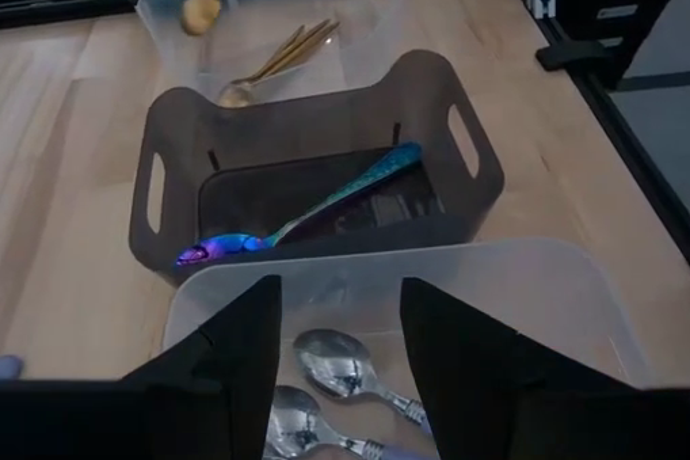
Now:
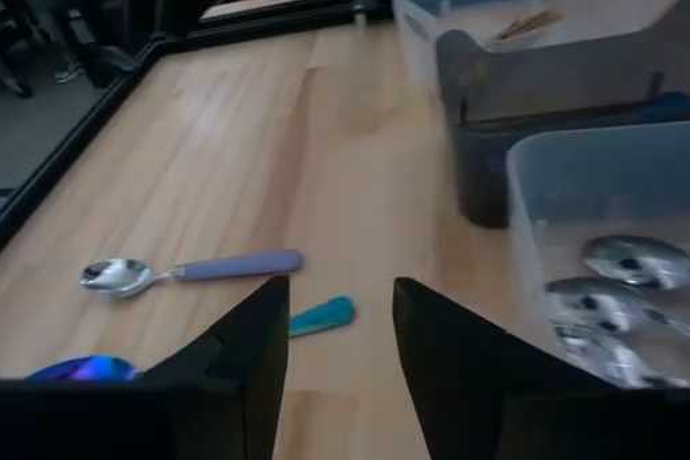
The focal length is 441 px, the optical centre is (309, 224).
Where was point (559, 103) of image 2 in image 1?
[309, 153]
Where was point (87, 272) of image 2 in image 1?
out of view
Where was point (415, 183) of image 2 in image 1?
hidden
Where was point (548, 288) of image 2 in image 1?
hidden
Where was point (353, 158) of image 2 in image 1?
[99, 217]
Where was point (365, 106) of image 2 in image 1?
[126, 140]
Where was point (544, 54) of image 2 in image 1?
[280, 112]
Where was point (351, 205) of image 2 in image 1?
[86, 286]
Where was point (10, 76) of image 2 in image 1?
out of view
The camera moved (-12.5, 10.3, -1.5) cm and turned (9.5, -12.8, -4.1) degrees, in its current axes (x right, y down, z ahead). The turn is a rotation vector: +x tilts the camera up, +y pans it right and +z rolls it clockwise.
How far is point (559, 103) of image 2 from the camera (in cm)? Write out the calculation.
Same point in image 1: (309, 153)
Lens distortion: small
With the camera's turn undone = (309, 153) rotated by (-9.5, 12.8, 4.1) degrees = (411, 230)
Parallax in x = 411 − 559 = -148 px
Pixels from centre = 411 − 309 = 102 px
Depth = (focal length × move right − pixels from centre × move ahead) / parallax = (441 × (-12.5) − 102 × (-1.5)) / (-148) = (-5512.5 − (-153)) / (-148) = -5359.5 / (-148) = 36.2 cm
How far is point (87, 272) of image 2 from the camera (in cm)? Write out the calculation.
Same point in image 1: out of view, so can't triangulate
Estimated depth ≈ 32.5 cm
